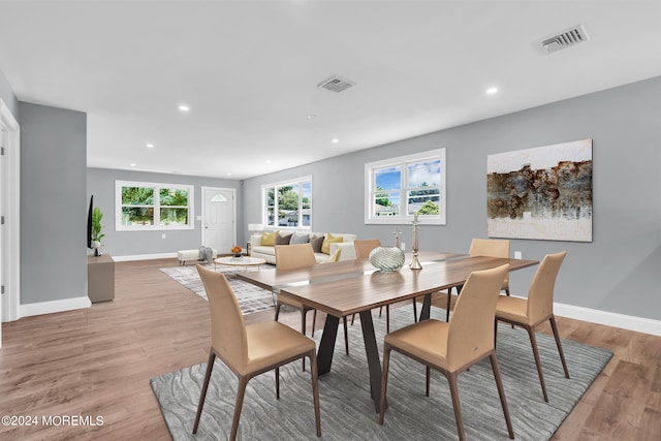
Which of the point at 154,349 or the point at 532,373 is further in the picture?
the point at 154,349

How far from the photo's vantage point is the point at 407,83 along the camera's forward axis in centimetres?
300

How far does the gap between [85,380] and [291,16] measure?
2815mm

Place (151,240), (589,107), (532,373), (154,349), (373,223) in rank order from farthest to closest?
(151,240)
(373,223)
(589,107)
(154,349)
(532,373)

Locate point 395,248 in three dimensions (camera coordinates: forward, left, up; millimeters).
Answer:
(2180, -455, -197)

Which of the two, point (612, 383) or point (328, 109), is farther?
point (328, 109)

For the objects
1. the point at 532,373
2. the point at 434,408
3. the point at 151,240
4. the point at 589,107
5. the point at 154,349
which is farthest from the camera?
the point at 151,240

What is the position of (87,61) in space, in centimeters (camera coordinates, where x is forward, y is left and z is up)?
(260, 205, 134)

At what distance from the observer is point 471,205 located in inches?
167

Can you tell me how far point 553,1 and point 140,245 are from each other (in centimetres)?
942

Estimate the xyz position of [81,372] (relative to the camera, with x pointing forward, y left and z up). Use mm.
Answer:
(2230, 1801, -1096)

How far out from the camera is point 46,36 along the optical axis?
7.38 feet

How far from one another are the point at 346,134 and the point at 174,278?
4.04m

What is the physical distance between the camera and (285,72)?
9.18ft

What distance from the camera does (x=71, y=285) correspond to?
149 inches

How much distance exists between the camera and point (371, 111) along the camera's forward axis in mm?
3756

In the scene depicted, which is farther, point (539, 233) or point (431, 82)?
point (539, 233)

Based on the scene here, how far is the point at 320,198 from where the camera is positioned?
686 cm

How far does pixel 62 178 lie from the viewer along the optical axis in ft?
12.2

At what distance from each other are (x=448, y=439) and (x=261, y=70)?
2972 millimetres

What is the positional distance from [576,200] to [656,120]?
941 mm

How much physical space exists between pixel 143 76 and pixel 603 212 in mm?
4741

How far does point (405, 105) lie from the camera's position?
11.8 feet
